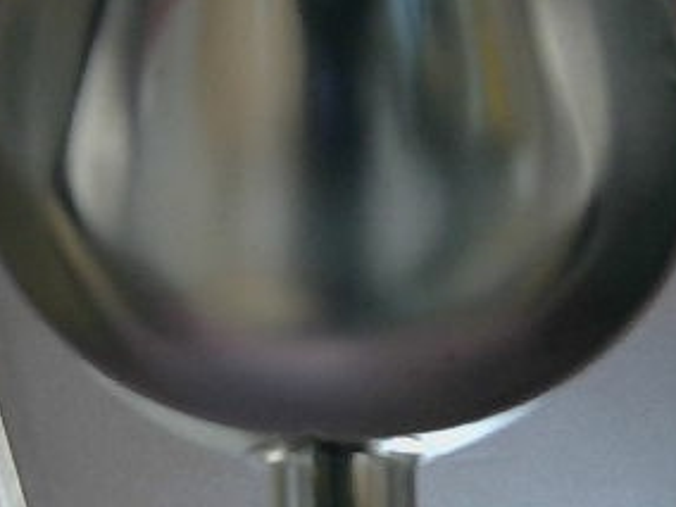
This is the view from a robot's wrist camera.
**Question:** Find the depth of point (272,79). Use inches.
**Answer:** The depth is 4.7in.

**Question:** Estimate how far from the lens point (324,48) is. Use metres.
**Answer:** Roughly 0.121m from the viewpoint.

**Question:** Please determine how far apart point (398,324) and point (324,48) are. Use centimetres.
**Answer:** Straight line: 3.1cm.

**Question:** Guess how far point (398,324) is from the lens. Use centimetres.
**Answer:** Around 11.5cm.

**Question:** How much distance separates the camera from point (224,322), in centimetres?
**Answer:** It's about 11.5cm away.

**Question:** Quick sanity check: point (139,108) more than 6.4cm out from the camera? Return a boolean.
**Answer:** True

